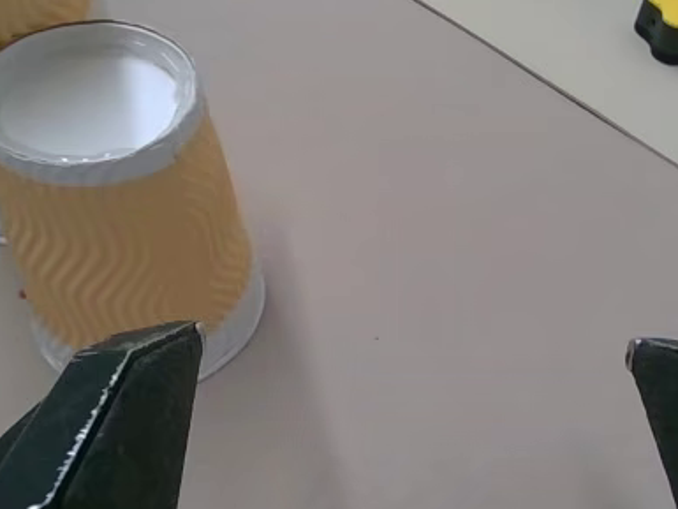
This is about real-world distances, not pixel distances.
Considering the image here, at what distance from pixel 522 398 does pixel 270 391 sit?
79 millimetres

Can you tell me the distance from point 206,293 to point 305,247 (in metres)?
0.060

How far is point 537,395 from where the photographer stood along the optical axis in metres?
0.217

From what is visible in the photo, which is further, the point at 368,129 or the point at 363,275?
the point at 368,129

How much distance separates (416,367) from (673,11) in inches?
8.71

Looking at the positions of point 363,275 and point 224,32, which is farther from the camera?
point 224,32

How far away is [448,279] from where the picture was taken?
9.65 inches

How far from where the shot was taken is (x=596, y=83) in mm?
320

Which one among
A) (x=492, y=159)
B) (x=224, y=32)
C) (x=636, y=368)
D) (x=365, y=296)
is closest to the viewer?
(x=636, y=368)

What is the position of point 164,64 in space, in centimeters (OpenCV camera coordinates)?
(-4.4, -4.8, 18.2)

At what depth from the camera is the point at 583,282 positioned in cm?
24.7

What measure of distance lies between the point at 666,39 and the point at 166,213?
262mm

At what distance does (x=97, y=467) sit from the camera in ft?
0.210

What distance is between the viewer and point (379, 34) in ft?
1.102

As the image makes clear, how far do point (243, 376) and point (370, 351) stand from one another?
0.041 meters

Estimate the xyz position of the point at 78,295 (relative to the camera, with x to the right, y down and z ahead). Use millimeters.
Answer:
(-67, 11, 183)

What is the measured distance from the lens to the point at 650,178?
0.928 feet

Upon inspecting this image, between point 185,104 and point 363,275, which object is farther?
point 363,275

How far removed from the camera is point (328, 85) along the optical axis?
0.310 meters

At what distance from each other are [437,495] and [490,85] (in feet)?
0.632

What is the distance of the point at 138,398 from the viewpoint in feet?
0.245

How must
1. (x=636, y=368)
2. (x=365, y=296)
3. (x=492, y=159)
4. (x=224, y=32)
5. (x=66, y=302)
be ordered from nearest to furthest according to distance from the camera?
(x=636, y=368) → (x=66, y=302) → (x=365, y=296) → (x=492, y=159) → (x=224, y=32)

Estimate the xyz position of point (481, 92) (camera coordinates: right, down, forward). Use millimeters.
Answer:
(63, -71, 313)
